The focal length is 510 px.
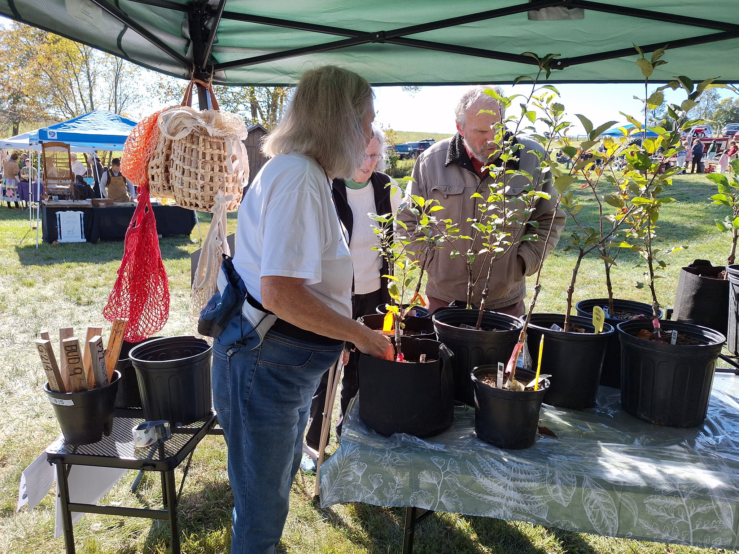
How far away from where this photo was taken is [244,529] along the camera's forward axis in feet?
4.99

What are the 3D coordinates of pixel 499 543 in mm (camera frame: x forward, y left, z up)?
(2168, -556, -1140)

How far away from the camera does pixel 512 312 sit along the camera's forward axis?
96.1 inches

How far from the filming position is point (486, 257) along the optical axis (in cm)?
208

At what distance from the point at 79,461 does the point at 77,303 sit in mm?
4501

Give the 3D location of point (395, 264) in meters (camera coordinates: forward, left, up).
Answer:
(1.60, -0.08, 0.04)

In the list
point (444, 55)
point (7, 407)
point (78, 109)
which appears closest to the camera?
point (444, 55)

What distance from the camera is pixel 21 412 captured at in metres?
3.22

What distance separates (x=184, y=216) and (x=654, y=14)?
9.13 meters

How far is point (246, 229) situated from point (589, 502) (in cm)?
109

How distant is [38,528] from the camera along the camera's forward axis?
221cm

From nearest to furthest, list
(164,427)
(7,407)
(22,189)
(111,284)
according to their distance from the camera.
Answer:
(164,427)
(7,407)
(111,284)
(22,189)

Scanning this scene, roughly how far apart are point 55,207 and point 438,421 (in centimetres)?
933

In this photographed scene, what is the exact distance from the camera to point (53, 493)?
2.52 metres

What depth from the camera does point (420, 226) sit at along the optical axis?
4.72 feet

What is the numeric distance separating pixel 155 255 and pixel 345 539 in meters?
1.46

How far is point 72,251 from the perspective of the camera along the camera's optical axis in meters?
8.22

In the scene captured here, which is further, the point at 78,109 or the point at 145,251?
the point at 78,109

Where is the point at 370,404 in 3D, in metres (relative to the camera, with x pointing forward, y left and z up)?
(1.37, 0.00, -0.34)

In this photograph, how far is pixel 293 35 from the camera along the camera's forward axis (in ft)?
7.94

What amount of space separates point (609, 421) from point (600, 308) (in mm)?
346

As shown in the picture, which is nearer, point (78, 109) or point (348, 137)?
point (348, 137)

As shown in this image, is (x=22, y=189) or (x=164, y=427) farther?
(x=22, y=189)
